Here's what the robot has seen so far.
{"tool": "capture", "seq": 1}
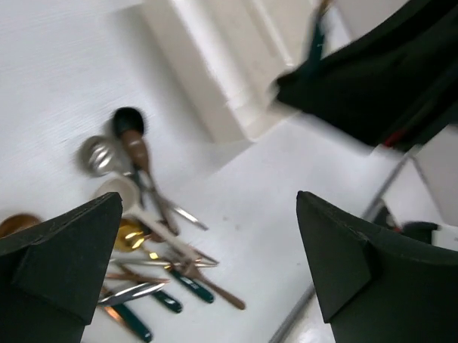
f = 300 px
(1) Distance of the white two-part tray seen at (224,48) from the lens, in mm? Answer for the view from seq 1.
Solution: 508
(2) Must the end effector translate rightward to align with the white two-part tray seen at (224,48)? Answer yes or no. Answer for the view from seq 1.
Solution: Yes.
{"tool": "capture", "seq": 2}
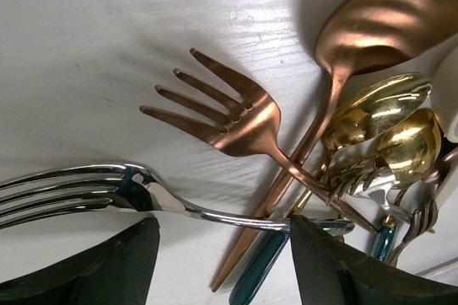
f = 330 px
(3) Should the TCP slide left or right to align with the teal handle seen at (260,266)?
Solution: right
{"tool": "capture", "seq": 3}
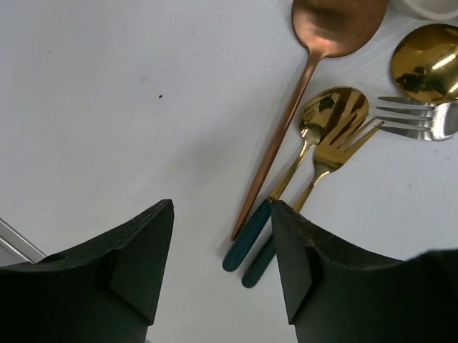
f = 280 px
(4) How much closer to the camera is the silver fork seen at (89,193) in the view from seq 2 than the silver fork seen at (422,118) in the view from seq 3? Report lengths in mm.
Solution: 57
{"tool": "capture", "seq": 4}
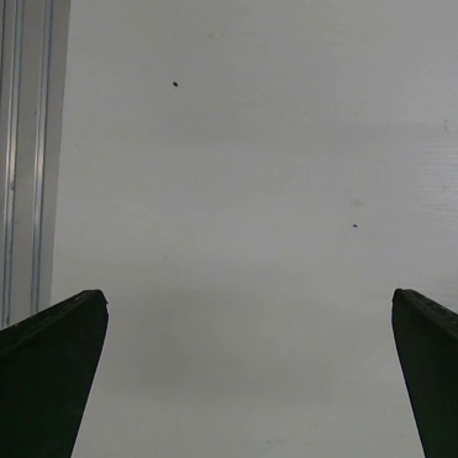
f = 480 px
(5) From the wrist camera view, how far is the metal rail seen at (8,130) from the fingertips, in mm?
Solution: 378
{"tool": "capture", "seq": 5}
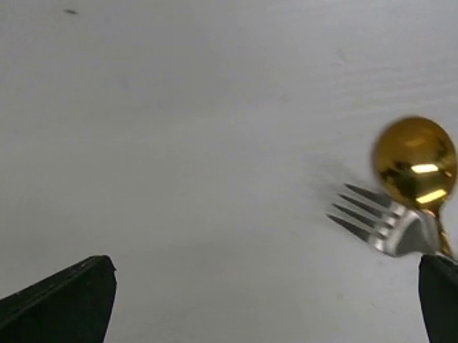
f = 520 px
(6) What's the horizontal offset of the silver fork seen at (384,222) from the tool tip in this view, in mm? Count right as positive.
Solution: +59
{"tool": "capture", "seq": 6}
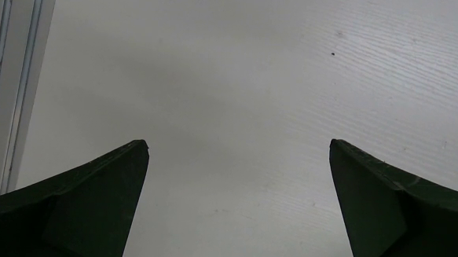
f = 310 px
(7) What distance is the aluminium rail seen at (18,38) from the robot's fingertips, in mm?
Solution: 277
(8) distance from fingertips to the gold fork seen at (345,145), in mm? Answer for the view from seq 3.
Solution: 101
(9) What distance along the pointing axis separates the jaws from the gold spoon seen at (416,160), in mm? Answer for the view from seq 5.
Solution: 96
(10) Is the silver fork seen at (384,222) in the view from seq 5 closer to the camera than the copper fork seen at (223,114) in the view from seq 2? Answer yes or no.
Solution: No.
